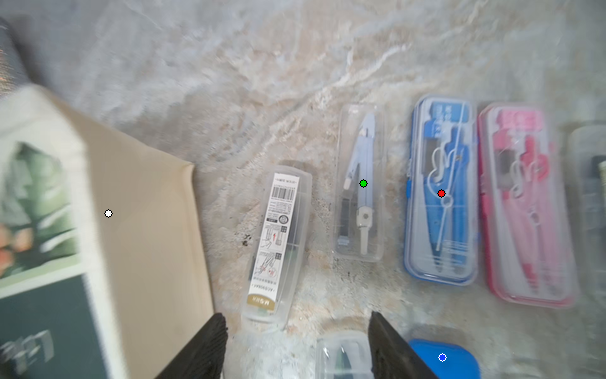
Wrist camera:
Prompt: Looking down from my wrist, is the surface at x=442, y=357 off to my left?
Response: No.

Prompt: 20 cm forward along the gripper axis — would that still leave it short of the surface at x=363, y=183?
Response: No.

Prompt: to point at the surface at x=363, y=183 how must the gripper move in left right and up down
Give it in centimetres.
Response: Right by 6.4 cm / up by 0.8 cm.

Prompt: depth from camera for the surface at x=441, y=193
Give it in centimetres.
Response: 17.9 cm.

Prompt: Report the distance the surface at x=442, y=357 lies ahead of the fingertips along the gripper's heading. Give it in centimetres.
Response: 3.1 cm.

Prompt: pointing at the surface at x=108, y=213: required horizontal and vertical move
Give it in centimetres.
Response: Left by 11.2 cm / up by 2.4 cm.

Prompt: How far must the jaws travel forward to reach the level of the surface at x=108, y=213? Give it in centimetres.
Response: 4.5 cm.

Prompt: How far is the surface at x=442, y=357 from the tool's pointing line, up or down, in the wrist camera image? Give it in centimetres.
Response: Down by 8.3 cm.

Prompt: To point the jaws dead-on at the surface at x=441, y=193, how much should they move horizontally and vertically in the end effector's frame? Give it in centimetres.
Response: Right by 12.2 cm / up by 1.1 cm.

